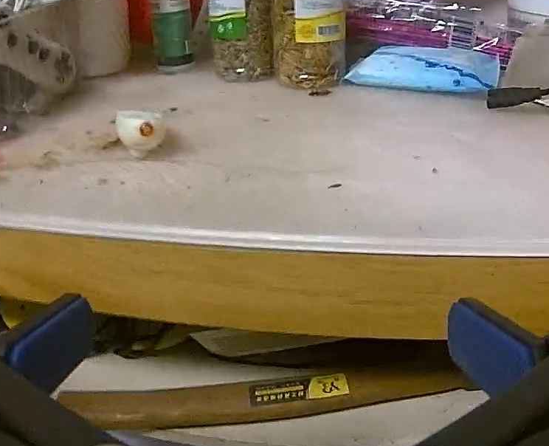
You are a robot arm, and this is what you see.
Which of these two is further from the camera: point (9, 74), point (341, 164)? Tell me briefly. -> Point (9, 74), I'd say.
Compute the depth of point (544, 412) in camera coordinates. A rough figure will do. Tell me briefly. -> About 0.07 meters.
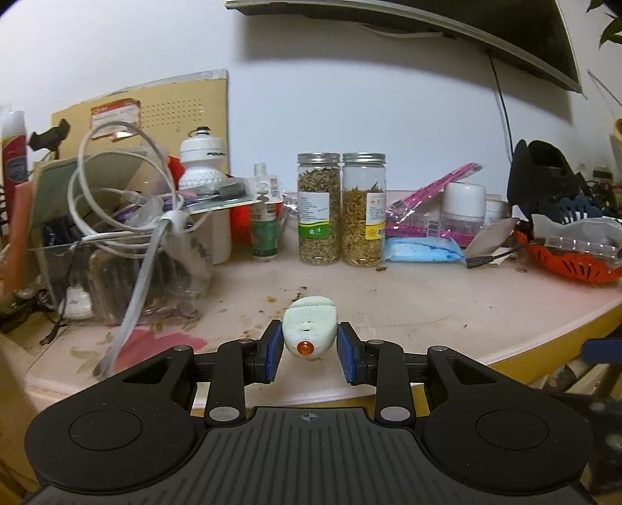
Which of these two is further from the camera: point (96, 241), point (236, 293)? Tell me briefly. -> Point (236, 293), I'd say.
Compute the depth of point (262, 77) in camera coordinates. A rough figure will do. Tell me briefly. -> About 0.48 meters.
